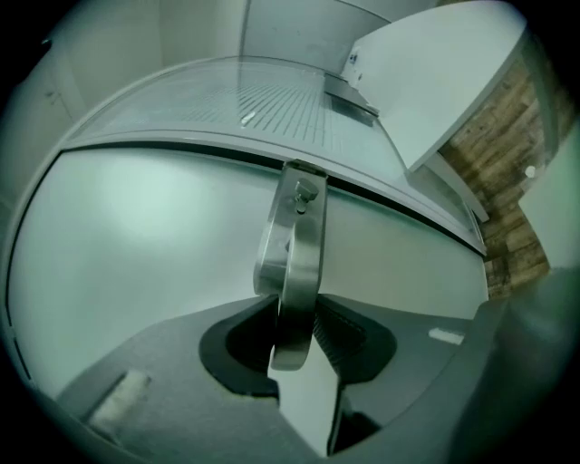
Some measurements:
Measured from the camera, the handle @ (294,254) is 8.6 centimetres away.
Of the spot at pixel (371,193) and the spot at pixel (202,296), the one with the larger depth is the spot at pixel (371,193).
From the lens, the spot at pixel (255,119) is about 25.1 centimetres away.
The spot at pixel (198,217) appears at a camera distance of 14.6 centimetres.
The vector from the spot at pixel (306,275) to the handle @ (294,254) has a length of 1.6 centimetres.
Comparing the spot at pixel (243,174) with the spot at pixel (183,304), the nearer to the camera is the spot at pixel (183,304).
